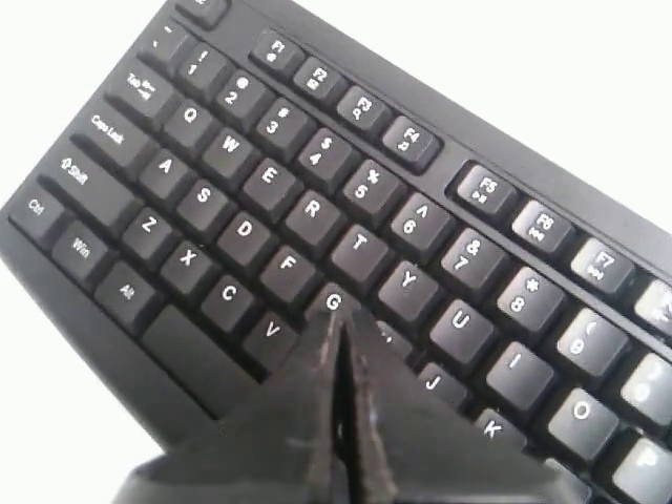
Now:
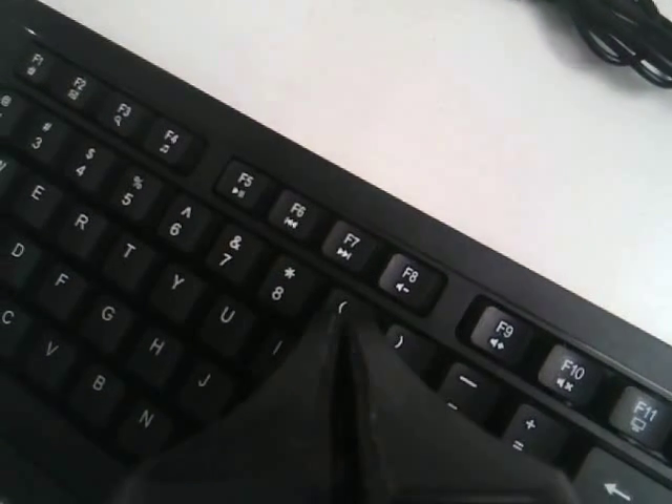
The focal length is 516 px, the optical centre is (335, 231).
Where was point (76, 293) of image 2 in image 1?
[302, 277]
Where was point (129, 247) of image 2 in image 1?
[360, 239]
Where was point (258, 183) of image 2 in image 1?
[502, 190]
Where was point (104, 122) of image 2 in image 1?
[342, 114]
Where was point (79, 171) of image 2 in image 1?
[313, 159]
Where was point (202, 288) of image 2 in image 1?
[434, 289]
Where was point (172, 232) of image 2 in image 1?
[406, 229]
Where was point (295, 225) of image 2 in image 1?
[541, 237]
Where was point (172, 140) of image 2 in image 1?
[412, 138]
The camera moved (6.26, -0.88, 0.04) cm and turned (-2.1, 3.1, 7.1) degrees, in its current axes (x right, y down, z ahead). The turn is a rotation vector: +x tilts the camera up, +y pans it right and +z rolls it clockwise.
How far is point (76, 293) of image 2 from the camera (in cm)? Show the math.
Match in image 1: (302, 277)
Lens distortion: small
With the camera's turn undone = (302, 277) rotated by (2.1, -3.1, -7.1) degrees = (279, 264)
Shift in x = 279 - 76 = 203 px
Pixels from centre = 279 - 335 = -56 px
Depth = (focal length · move right - pixels from centre · move ahead) / shift = (516 · 6.26 - (-56) · 0.04) / 203 = (3230.16 - (-2.24)) / 203 = 3232.4 / 203 = 15.9 cm
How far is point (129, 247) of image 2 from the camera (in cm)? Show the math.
Match in image 1: (360, 239)
Lens distortion: small
With the camera's turn undone = (360, 239) rotated by (2.1, -3.1, -7.1) degrees = (332, 219)
Shift in x = 332 - 129 = 203 px
Pixels from centre = 332 - 335 = -3 px
Depth = (focal length · move right - pixels from centre · move ahead) / shift = (516 · 6.26 - (-3) · 0.04) / 203 = (3230.16 - (-0.12)) / 203 = 3230.28 / 203 = 15.9 cm
